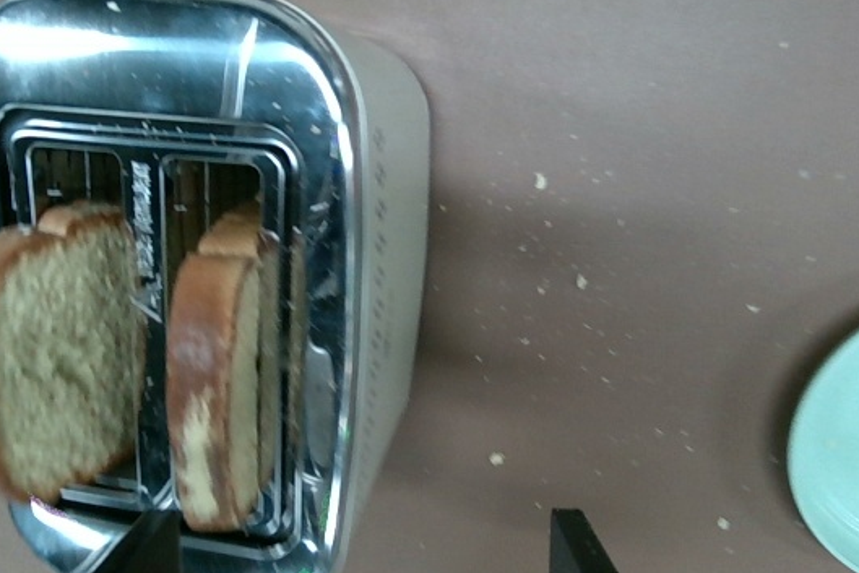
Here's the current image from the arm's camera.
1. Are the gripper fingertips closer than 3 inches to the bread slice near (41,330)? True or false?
False
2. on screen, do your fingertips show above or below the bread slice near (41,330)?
Below
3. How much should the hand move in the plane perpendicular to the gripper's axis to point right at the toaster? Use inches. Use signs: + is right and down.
(-2.7, -4.7)
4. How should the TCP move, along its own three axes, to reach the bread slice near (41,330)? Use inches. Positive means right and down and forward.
(-4.5, -1.7, 2.1)
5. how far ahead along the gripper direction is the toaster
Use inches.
2.0
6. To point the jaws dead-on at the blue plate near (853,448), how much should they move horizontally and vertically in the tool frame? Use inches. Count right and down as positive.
(10.9, 2.1)
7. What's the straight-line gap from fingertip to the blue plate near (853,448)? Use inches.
13.6
